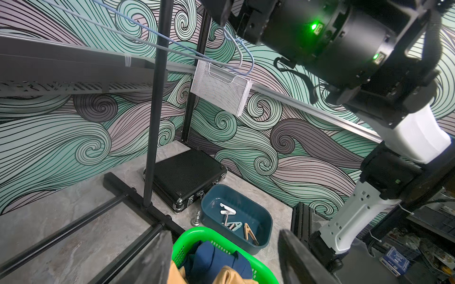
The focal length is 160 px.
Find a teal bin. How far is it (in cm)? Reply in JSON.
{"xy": [252, 214], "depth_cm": 61.4}
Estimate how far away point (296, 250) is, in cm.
7.4
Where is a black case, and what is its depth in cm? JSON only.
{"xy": [187, 174], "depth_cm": 63.1}
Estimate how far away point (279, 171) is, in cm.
80.2
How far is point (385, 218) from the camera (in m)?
0.64
